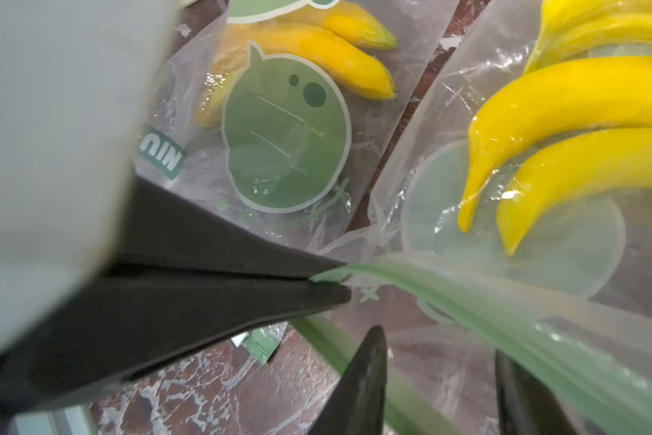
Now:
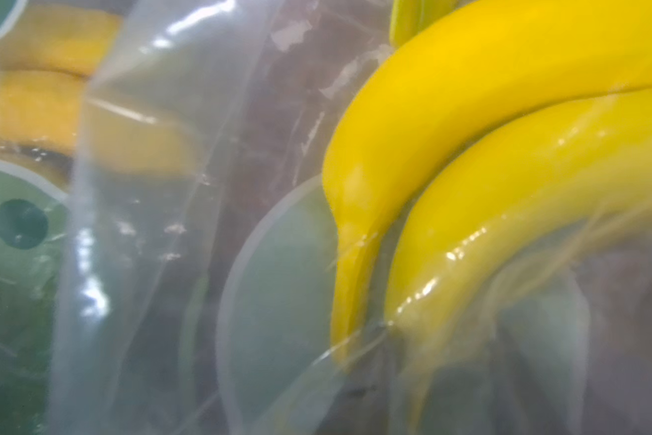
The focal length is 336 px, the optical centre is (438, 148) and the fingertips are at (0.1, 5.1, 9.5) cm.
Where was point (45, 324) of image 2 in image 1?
[314, 144]
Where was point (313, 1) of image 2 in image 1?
[469, 26]
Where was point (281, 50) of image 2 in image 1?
[444, 49]
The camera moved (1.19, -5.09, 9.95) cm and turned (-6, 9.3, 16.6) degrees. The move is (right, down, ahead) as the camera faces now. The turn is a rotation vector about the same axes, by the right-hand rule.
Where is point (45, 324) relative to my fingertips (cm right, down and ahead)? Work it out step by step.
In image 1: (314, 144)
Lens distortion: small
Corrected for the turn = (314, 144) rotated by (6, -9.3, -16.6) degrees = (247, 154)
Parallax in x = 247 − 45 = 202 px
Pixels from centre = 247 − 438 = -191 px
Depth = (focal length × move right − pixels from centre × move ahead) ÷ parallax = (336 × 1.19 − (-191) × 9.95) ÷ 202 = (399.84 − (-1900.45)) ÷ 202 = 2300.29 ÷ 202 = 11.4 cm
Right of the camera ≈ -13.4 cm
Down from the camera ≈ 5.6 cm
Offset = (right, down, depth) − fingertips = (-13.4, 5.6, 11.4) − (0.1, 5.1, 9.5) = (-13.5, 0.5, 1.9) cm
Would the fingertips close on that exact spot? no
